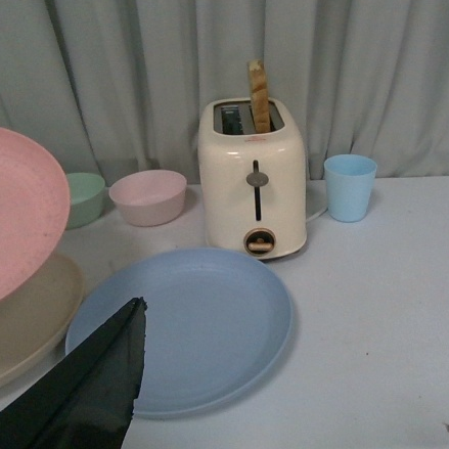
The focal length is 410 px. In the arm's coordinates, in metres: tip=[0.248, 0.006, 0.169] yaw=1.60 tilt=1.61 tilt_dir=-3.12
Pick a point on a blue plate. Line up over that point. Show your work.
Blue plate: at (181, 327)
Spot straight below the gripper: below the image
Error right in the image ≈ -0.103 m
Error up in the image ≈ 0.250 m
Image right, in the arm's axes = (cos(yaw), sin(yaw)) = (cos(1.60), sin(1.60)) = (-0.029, 1.000)
Image up, in the arm's axes = (-sin(yaw), cos(yaw)) = (-1.000, -0.029)
Move = error right × image right + error up × image up = -0.103 × (-0.029, 1.000) + 0.250 × (-1.000, -0.029) = (-0.247, -0.110) m
Goal = tip + move = (0.248, 0.006) + (-0.247, -0.110) = (0.001, -0.104) m
Distance to move = √((-0.247)² + (-0.110)²) = 0.270 m
Lined up before moving (within 0.02 m)? 0.270 ≥ 0.02, so no
